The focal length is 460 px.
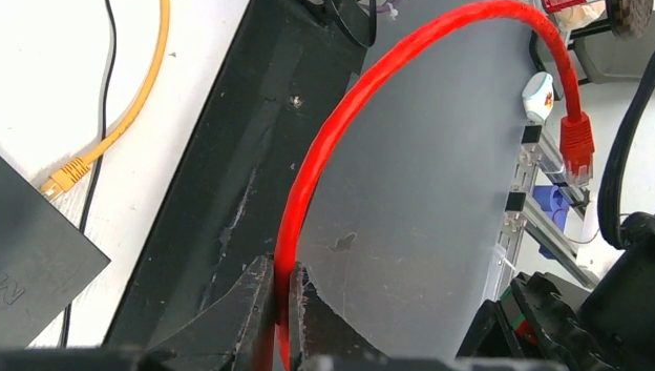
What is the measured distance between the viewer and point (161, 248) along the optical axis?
0.33 m

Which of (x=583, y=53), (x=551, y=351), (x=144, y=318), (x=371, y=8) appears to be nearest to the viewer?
(x=551, y=351)

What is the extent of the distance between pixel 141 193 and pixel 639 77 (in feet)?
7.98

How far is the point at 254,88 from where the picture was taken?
1.273ft

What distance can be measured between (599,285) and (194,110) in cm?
28.6

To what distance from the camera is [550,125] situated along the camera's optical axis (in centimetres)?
79.7

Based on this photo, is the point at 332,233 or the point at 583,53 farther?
the point at 583,53

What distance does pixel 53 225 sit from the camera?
25.7 centimetres

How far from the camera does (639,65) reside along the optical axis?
2.15 metres

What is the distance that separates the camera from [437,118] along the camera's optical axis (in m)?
0.58

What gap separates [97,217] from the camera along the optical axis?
0.30 meters

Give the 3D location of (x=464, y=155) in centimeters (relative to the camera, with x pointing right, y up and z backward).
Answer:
(18.4, 4.0, -63.0)

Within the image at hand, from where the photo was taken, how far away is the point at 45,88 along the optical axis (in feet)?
0.91

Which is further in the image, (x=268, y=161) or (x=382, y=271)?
(x=382, y=271)

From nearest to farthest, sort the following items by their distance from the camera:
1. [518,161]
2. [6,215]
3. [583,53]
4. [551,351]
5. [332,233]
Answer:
[551,351] < [6,215] < [332,233] < [518,161] < [583,53]

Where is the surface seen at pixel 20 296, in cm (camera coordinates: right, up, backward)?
(-17.7, -6.4, -24.5)

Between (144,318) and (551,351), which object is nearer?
(551,351)

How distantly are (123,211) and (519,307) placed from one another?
257mm

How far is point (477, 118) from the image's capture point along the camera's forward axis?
25.62 inches

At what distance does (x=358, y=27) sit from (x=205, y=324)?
0.43m

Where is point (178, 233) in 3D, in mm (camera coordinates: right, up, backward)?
(-114, -37, -340)

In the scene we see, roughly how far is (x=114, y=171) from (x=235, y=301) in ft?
0.80

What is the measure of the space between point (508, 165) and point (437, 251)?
0.744ft
